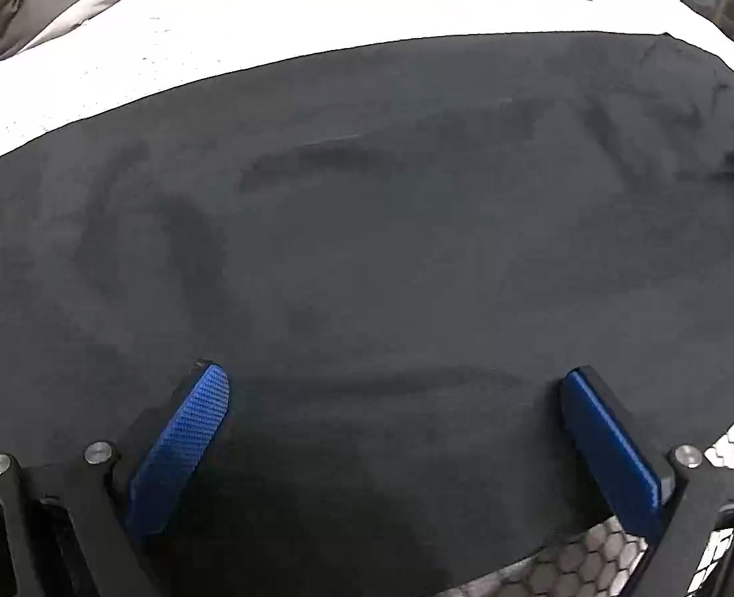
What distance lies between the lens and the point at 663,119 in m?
0.21

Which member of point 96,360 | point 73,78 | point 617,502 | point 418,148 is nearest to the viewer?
point 617,502

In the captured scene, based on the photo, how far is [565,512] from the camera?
0.10 m

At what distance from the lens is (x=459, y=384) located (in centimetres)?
12.3

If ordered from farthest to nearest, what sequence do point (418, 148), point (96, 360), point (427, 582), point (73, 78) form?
point (73, 78) > point (418, 148) > point (96, 360) > point (427, 582)

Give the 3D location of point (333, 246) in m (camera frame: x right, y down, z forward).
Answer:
(-0.012, -0.019, 0.150)

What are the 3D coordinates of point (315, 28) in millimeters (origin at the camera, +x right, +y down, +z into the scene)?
(-47, -224, 291)

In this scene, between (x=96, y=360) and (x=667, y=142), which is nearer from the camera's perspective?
(x=96, y=360)

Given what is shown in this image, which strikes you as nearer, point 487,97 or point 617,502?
point 617,502

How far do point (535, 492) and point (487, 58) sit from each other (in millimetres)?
253

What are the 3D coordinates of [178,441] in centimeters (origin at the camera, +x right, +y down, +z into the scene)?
(-4.5, 3.5, 8.8)

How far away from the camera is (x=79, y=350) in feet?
0.41

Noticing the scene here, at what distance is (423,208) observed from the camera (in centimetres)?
16.0

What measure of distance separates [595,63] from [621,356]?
249mm

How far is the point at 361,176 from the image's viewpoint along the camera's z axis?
0.17 meters

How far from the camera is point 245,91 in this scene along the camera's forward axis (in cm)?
20.4

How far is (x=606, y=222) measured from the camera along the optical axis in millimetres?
160

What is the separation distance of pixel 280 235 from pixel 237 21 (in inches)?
11.31

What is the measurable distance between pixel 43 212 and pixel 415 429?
0.652ft

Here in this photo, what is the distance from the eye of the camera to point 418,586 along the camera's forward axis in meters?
0.09

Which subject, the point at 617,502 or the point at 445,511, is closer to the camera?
the point at 617,502

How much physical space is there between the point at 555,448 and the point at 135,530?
11.4cm

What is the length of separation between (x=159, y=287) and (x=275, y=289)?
46 mm
